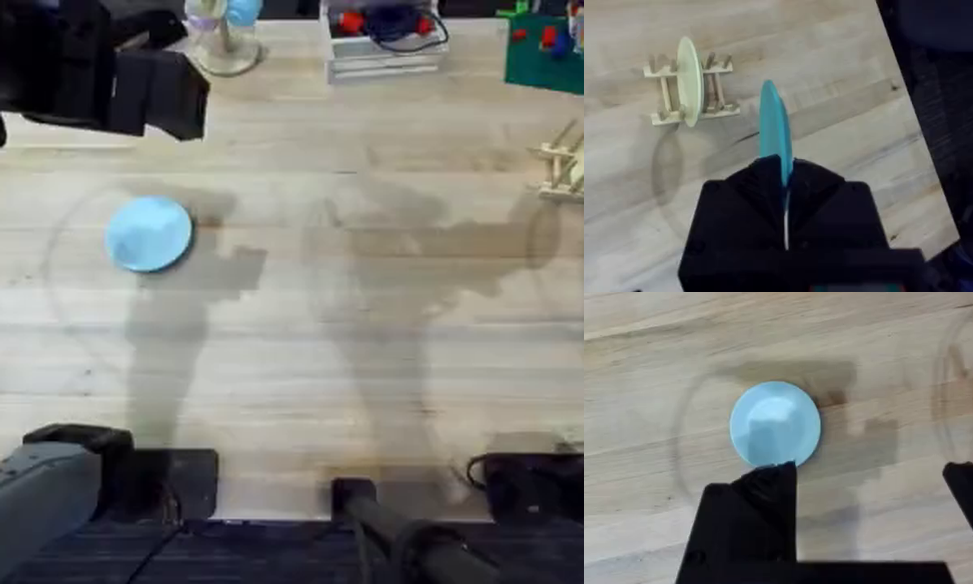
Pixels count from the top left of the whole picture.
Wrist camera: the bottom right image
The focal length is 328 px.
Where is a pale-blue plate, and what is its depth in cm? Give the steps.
Position in the image: (776, 424)
Edge pixels: (729, 424), (821, 424)
Apparent size = 821 − 729 = 92 px
Real size ≈ 11.6 cm
Depth = focal length × real size ÷ apparent size = 328 × 11.6 ÷ 92 = 41.4 cm
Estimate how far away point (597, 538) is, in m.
0.432
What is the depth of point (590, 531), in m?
0.430
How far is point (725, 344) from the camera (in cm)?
41.0
